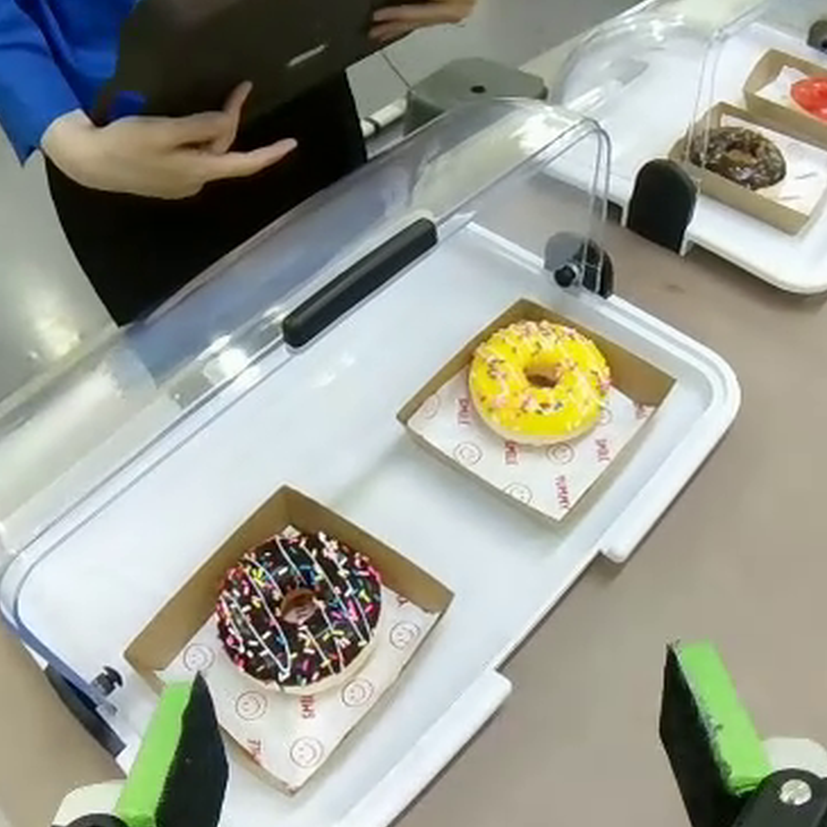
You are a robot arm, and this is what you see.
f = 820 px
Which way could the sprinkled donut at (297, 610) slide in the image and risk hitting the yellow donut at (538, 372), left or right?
right
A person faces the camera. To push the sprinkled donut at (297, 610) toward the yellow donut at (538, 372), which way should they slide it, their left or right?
left
